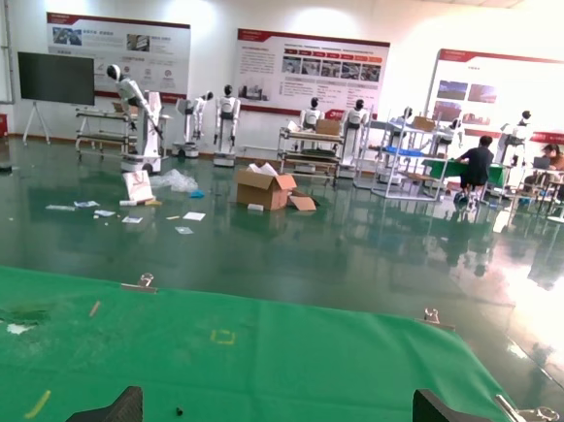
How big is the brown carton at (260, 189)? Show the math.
True size: about 58.7 cm
Edges: (237, 187), (288, 193)
Size in the image = sqrt((288 - 237)^2 + (193 - 187)^2) = 51 px
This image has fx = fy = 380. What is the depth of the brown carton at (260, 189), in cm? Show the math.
Distance = focal length * true size / size in the image = 380 * 58.7 / 51 = 437.4 cm
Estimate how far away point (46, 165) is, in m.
5.474
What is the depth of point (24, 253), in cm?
261.2
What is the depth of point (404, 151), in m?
5.678
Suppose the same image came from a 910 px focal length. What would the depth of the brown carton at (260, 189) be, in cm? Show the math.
Distance = focal length * true size / size in the image = 910 * 58.7 / 51 = 1047.4 cm
